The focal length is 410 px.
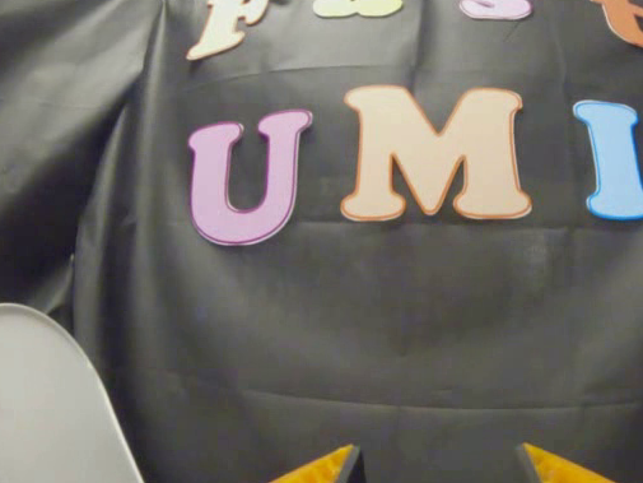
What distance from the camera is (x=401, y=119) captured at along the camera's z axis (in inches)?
30.43

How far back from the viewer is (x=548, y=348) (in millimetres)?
600

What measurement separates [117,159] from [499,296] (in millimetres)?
1002

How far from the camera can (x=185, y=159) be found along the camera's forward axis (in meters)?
0.92

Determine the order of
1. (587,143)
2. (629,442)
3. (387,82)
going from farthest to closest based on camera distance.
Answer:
(387,82)
(587,143)
(629,442)

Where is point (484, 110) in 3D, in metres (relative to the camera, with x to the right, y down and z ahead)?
(0.304, -0.306, 0.731)

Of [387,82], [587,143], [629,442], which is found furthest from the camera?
[387,82]

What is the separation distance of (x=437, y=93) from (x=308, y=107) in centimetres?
27.3

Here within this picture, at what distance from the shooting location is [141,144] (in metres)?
1.00

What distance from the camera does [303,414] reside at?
2.233ft

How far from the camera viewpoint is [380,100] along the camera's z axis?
79.8cm

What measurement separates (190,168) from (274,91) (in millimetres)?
274

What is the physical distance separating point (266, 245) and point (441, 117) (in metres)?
0.44

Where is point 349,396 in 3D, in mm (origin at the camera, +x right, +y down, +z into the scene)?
(35, 306, 668)

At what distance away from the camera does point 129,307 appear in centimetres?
85.2

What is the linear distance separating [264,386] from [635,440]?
71.1cm

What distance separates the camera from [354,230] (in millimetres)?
746

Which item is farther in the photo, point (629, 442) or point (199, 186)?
point (199, 186)

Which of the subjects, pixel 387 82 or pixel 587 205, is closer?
pixel 587 205

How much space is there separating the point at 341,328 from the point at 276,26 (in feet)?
3.00

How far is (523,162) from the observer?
27.02 inches

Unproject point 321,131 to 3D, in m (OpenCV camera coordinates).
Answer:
(-0.011, -0.256, 0.822)
